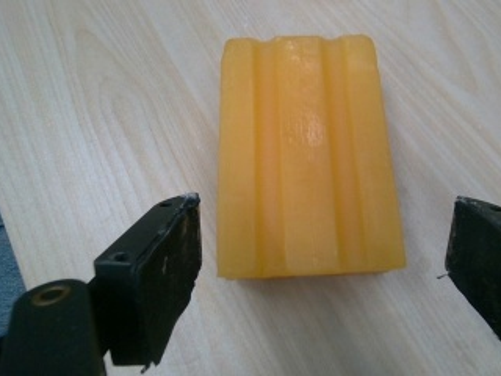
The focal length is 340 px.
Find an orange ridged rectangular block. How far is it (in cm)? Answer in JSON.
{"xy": [310, 221], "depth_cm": 13.1}
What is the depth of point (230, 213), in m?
0.131
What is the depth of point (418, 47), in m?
0.189
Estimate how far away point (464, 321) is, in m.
0.151
